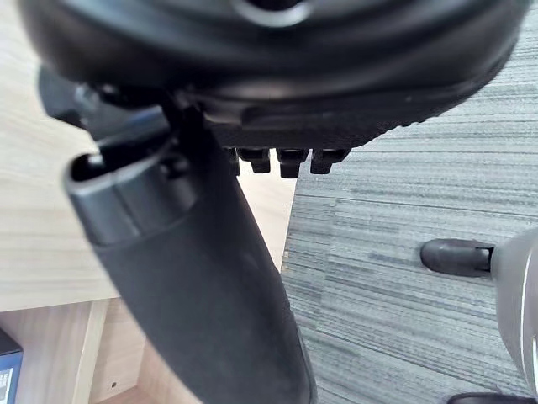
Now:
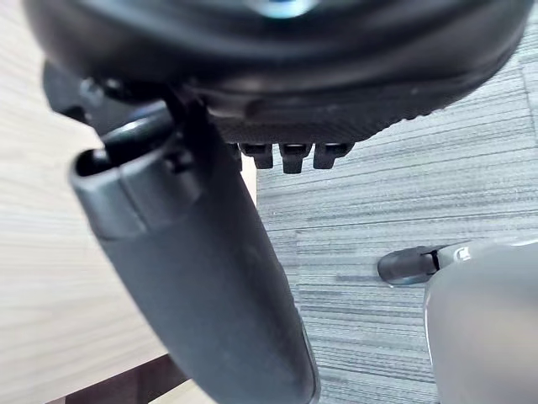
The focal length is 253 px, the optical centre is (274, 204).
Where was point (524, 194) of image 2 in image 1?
out of view
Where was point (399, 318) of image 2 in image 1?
[430, 307]
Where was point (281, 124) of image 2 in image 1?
on the gripper
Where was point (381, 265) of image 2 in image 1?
[425, 250]
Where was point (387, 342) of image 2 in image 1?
[411, 328]
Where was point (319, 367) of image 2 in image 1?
[334, 337]
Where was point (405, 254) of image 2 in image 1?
[454, 244]
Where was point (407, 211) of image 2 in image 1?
[466, 200]
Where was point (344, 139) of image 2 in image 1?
on the gripper
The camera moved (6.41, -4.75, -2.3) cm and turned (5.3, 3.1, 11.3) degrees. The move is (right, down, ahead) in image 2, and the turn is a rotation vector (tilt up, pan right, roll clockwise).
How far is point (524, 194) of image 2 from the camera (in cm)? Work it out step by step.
Same point in image 1: out of view, so can't triangulate
Estimated depth ≈ 47.3 cm
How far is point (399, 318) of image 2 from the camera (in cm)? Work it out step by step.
Same point in image 1: (430, 307)
Lens distortion: small
Without the rotation = (430, 307) rotated by (-5.3, -3.1, -11.3) degrees = (436, 299)
Disparity in x = 436 − 399 = 37 px
Pixels from centre = 436 − 274 = 162 px
Depth = (focal length × move right − pixels from centre × move ahead) / disparity = (253 × 6.41 − 162 × (-2.3)) / 37 = (1621.73 − (-372.6)) / 37 = 1994.33 / 37 = 53.9 cm
